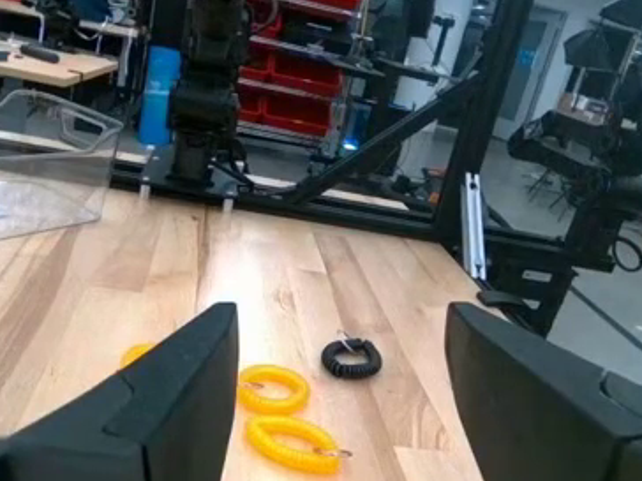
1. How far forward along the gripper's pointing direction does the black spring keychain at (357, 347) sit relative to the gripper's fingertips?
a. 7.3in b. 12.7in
b. 12.7in
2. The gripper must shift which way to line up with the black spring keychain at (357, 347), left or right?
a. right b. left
a. right
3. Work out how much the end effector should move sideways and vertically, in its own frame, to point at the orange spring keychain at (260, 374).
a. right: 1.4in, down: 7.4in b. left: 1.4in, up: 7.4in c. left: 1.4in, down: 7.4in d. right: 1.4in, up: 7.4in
c. left: 1.4in, down: 7.4in
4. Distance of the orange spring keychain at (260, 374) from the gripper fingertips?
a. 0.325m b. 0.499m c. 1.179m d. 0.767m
a. 0.325m
